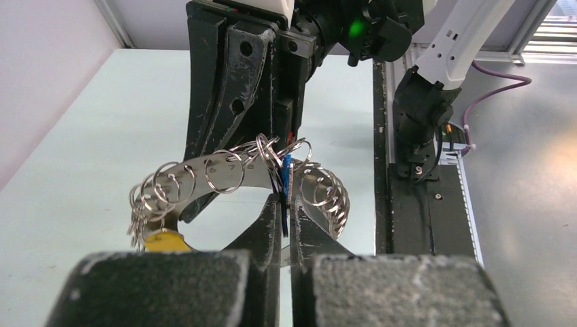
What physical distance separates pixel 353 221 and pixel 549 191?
33.4 centimetres

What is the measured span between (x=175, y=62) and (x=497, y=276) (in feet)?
2.65

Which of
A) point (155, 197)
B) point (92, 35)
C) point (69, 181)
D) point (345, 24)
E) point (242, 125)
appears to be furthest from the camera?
point (92, 35)

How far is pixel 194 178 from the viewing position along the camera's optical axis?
177 mm

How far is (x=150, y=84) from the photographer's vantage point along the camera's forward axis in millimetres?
713

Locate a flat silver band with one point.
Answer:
(205, 164)

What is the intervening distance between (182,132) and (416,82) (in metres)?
0.46

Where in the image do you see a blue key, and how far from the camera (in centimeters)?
[286,171], 15.2 centimeters

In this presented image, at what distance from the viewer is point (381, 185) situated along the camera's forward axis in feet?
1.70

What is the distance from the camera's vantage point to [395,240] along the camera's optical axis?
1.480 feet

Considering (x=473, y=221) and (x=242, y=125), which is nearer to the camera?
(x=242, y=125)

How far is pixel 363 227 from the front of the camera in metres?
0.47

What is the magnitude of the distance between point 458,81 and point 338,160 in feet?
0.76

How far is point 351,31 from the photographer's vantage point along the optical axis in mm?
252

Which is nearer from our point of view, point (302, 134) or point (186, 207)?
point (186, 207)

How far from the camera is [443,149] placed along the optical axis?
54.2cm

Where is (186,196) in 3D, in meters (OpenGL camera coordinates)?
(-0.064, -0.020, -0.179)

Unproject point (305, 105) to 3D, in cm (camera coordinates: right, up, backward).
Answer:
(3.3, 12.7, -63.7)

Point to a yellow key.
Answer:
[163,240]

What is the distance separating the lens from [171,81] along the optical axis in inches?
28.13
